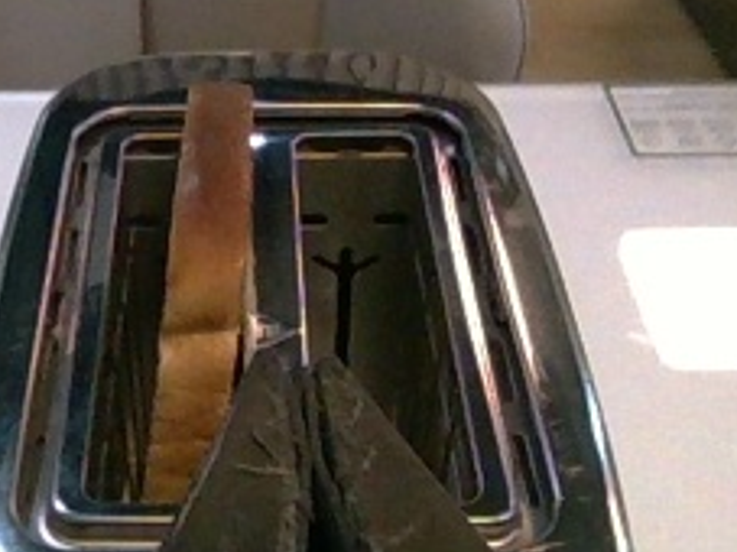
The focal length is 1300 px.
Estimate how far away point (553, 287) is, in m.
0.347
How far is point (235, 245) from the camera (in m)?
0.323
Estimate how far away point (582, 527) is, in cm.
27.9
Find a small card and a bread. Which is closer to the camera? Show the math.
Small card: at (732, 121), depth ≈ 73.4 cm
Bread: at (196, 274), depth ≈ 31.6 cm
Compare the depths: 31.6 < 73.4
Closer to the camera: bread
